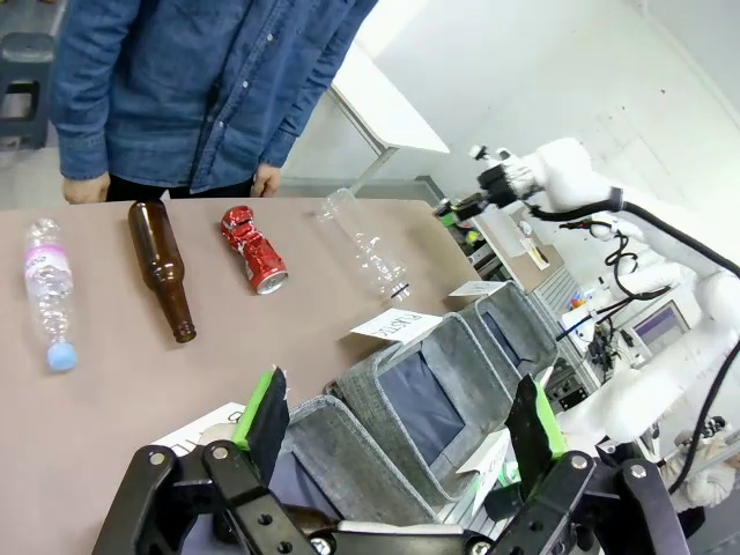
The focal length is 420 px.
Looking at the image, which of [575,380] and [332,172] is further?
[332,172]

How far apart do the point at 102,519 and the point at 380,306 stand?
578 mm

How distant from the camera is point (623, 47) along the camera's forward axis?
2.648 metres

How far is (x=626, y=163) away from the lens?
285.1 centimetres

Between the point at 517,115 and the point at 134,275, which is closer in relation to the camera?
the point at 134,275

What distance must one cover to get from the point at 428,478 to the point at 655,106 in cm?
348.6

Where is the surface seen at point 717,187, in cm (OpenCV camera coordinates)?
(270.1, -74.5, 239.7)

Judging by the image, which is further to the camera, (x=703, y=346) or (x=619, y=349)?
(x=619, y=349)

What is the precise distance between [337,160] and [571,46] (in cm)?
234.4

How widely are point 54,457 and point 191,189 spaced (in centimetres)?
54.0

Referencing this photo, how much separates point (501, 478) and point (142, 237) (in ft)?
2.973

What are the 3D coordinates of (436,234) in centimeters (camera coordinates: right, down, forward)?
(17.9, -13.4, 111.8)

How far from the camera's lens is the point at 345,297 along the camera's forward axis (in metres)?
0.721

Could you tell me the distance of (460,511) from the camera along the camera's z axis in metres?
0.511

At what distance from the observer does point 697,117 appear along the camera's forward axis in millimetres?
2392

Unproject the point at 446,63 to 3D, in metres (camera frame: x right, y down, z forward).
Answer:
(0.520, -1.491, 2.540)

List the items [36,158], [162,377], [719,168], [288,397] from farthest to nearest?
1. [719,168]
2. [36,158]
3. [288,397]
4. [162,377]

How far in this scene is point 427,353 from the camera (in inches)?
29.59

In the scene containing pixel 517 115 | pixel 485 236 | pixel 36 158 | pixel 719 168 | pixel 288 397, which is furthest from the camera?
pixel 517 115

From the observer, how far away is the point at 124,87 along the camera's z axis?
1.668 feet

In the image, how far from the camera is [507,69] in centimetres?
293.6

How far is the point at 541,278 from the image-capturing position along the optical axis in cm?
215.9

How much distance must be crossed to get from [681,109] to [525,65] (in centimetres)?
136.3
